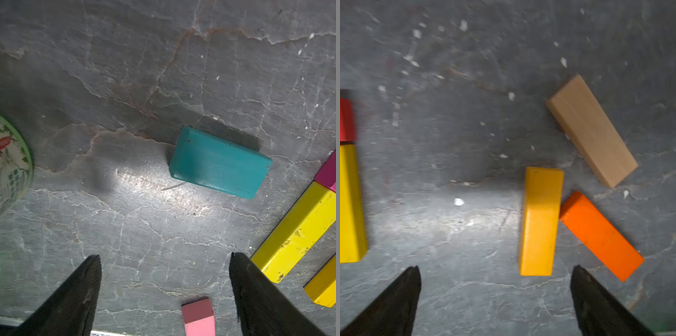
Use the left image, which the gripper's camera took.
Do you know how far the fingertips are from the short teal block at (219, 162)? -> 63 mm
